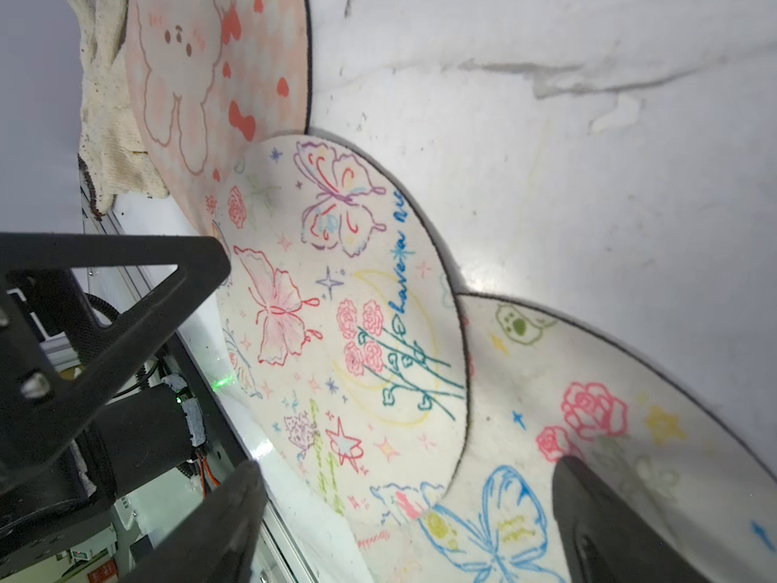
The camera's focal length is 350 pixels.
(1) Determine the axial distance between the fingertips and the cream glove seen at (115,164). In inches, please. Number only.
Solution: 8.4
(2) In the tool frame, what's the up-or-down component of the offset to the cream glove seen at (115,164) from the tool axis? In inches, please. Number only. Positive means down.
Solution: -1.6
(3) is the gripper right of the cream glove seen at (115,164)
Solution: Yes.
